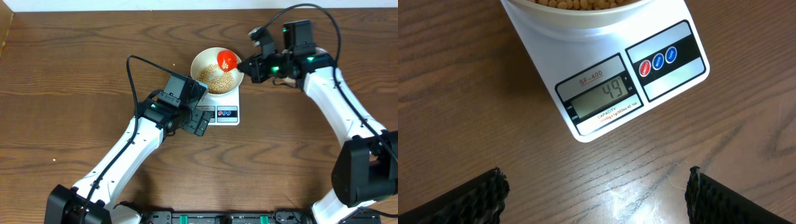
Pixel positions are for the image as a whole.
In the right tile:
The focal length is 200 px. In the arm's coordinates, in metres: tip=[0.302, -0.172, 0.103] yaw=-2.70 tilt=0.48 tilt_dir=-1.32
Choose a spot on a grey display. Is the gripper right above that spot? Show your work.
Grey display: pixel (600, 100)
Going straight down, the gripper lands at: (586, 147)
Error right in the picture ≈ 0.012 m
Error up in the picture ≈ 0.046 m
Picture right, in the arm's axes = (cos(yaw), sin(yaw)) = (cos(-2.70), sin(-2.70)) = (-0.904, -0.427)
Picture up, in the arm's axes = (-sin(yaw), cos(yaw)) = (0.427, -0.904)
Move = error right · picture right + error up · picture up = 0.012 · (-0.904, -0.427) + 0.046 · (0.427, -0.904) = (0.009, -0.047) m
New position = tip + move = (0.302, -0.172) + (0.009, -0.047) = (0.311, -0.219) m
Length of the move = √(0.009² + (-0.047)²) = 0.048 m
Lined up (within 0.02 m)? 0.048 ≥ 0.02, so no
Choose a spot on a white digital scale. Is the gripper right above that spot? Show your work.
White digital scale: pixel (603, 81)
Going straight down, the gripper lands at: (586, 147)
Error right in the picture ≈ 0.015 m
Error up in the picture ≈ 0.064 m
Picture right, in the arm's axes = (cos(yaw), sin(yaw)) = (cos(-2.70), sin(-2.70)) = (-0.904, -0.427)
Picture up, in the arm's axes = (-sin(yaw), cos(yaw)) = (0.427, -0.904)
Move = error right · picture right + error up · picture up = 0.015 · (-0.904, -0.427) + 0.064 · (0.427, -0.904) = (0.014, -0.064) m
New position = tip + move = (0.302, -0.172) + (0.014, -0.064) = (0.316, -0.236) m
Length of the move = √(0.014² + (-0.064)²) = 0.066 m
Lined up (within 0.02 m)? 0.066 ≥ 0.02, so no
